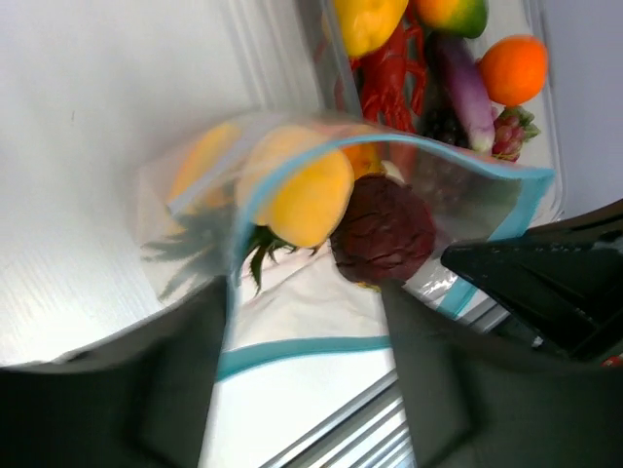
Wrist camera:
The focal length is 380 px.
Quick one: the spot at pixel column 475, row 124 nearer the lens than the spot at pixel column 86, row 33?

no

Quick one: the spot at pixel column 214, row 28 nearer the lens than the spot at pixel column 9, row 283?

no

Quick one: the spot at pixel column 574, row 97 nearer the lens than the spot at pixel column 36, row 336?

no

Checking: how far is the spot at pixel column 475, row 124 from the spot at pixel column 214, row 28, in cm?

approximately 29.7 cm

